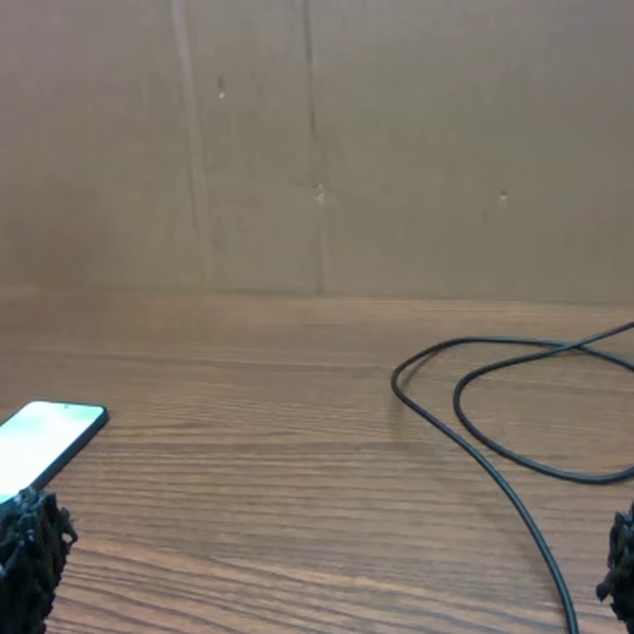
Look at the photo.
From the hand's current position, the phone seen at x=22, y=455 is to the left.
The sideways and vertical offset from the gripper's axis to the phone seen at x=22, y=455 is 233 mm left and 187 mm down.
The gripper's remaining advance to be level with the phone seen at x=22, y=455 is 252 mm.
